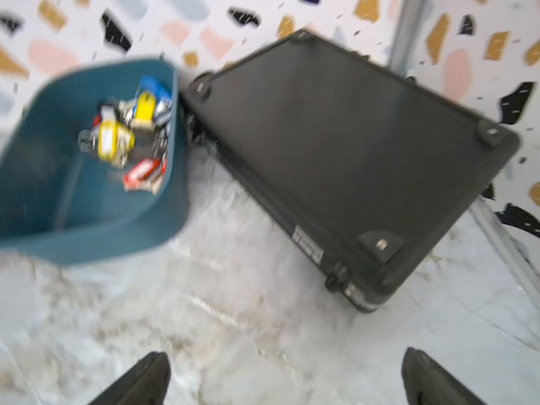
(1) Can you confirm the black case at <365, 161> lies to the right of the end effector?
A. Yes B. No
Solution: A. Yes
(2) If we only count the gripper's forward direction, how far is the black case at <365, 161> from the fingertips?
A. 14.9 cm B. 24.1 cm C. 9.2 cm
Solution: A. 14.9 cm
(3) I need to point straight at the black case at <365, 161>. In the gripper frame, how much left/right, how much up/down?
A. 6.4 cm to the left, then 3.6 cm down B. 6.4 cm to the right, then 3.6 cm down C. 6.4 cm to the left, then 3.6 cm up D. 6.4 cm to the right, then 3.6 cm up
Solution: D. 6.4 cm to the right, then 3.6 cm up
